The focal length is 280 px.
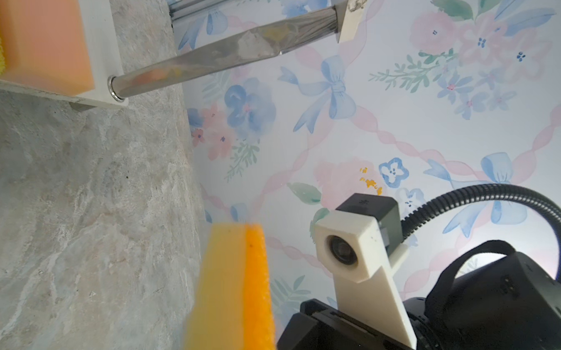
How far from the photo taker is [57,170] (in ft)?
0.959

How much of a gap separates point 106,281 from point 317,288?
1.722ft

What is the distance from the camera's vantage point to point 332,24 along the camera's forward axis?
0.291 meters

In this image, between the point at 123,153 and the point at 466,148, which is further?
the point at 466,148

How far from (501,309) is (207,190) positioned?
66.0cm

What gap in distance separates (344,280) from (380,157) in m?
0.544

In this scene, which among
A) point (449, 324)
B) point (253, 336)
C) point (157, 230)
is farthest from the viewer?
point (157, 230)

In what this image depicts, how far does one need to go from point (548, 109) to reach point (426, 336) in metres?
0.647

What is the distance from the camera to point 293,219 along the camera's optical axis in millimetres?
730

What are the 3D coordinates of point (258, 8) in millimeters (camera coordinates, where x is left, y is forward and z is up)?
(60, 720, 401)

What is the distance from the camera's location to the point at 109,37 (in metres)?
0.330

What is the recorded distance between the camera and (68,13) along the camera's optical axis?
0.233m

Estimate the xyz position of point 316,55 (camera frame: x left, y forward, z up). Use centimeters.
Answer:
(-8.3, 70.6, 27.4)

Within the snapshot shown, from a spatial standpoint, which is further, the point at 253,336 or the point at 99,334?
the point at 99,334

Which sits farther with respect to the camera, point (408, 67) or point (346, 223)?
point (408, 67)

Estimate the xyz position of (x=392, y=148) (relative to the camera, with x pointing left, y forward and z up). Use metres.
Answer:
(-0.252, 0.689, 0.057)

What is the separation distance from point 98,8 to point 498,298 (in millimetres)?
464

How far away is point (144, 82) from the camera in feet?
1.031

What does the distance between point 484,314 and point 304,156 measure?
0.536 meters

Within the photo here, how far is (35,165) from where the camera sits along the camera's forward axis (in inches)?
10.55

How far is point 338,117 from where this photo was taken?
2.309 ft

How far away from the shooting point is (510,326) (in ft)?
0.642

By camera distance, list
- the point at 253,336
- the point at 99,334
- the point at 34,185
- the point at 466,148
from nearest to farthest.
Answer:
1. the point at 253,336
2. the point at 34,185
3. the point at 99,334
4. the point at 466,148
